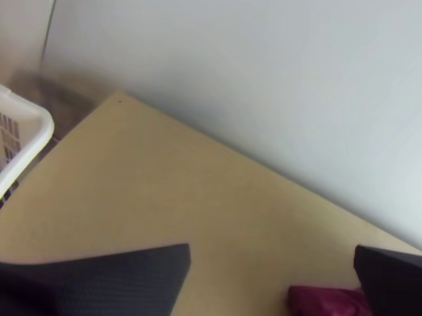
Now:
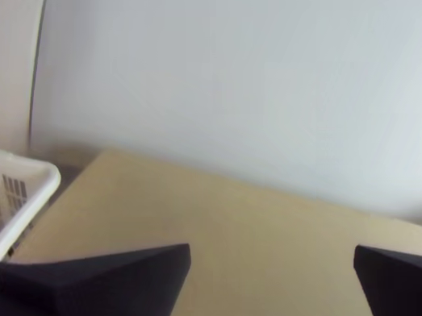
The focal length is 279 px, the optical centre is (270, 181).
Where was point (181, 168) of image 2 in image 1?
[192, 134]
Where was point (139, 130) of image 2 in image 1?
[157, 76]
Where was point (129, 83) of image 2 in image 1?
[155, 24]
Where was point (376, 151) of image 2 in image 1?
[405, 166]
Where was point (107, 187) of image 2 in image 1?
[104, 148]
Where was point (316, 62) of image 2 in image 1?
[373, 55]
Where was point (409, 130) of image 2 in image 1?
out of view
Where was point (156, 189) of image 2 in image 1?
[157, 159]
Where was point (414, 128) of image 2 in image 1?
out of view
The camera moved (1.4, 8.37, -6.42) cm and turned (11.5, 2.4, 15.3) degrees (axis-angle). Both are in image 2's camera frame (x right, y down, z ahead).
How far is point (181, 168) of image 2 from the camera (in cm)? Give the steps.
In image 1: (192, 134)
Lens distortion: small
With the camera's turn undone = (192, 134) rotated by (-11.5, -2.4, -15.3) degrees = (178, 213)
Parallax in y = 213 - 168 = 45 px
Pixels from centre = 213 - 181 = 32 px
Depth = (focal length · move down - pixels from centre · move ahead) / parallax = (279 · 8.37 - 32 · (-6.42)) / 45 = (2335.23 - (-205.44)) / 45 = 2540.67 / 45 = 56.5 cm
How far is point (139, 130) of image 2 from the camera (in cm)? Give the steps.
In image 1: (157, 76)
Lens distortion: too large to triangulate
Depth ≈ 61.9 cm
